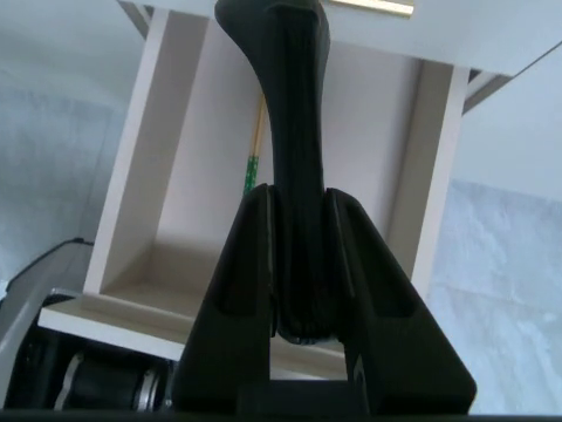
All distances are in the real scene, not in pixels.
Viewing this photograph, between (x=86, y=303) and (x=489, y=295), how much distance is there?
823 mm

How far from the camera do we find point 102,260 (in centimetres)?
41.3

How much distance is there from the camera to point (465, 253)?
2.839 ft

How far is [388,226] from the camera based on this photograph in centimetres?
48.5

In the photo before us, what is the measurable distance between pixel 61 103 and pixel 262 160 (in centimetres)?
68.9

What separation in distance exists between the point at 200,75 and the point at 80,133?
0.54 meters

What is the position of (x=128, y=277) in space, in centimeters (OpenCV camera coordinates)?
(-18.7, 8.1, 46.4)

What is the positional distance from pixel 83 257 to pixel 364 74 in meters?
0.54

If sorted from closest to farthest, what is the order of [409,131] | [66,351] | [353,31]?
[353,31] → [409,131] → [66,351]

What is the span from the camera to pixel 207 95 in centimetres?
52.6

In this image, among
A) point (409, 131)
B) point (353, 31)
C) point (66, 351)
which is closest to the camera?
point (353, 31)

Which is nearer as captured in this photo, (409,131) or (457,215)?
(409,131)

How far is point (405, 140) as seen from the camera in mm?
496

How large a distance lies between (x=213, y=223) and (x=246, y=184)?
69 millimetres

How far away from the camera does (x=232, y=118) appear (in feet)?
1.71

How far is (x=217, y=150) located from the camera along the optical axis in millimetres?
520

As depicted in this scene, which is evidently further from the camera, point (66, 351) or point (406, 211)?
point (66, 351)

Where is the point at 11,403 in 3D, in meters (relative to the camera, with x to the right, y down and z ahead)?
(-0.474, 0.339, 0.658)

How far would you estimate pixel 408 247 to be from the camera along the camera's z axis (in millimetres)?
398

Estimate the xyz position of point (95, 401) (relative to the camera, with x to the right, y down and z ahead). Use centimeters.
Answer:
(-33.6, 34.5, 68.3)

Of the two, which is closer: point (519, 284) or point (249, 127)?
point (249, 127)

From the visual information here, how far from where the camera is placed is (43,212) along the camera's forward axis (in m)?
0.92

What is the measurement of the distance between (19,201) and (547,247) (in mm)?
1230
